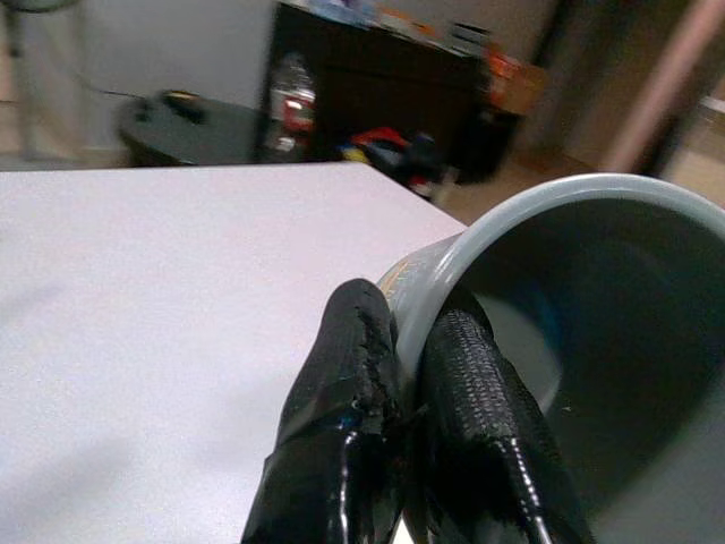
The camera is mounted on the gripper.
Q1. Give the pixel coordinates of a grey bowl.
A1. x=566, y=340

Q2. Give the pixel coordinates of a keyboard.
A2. Keyboard not found.

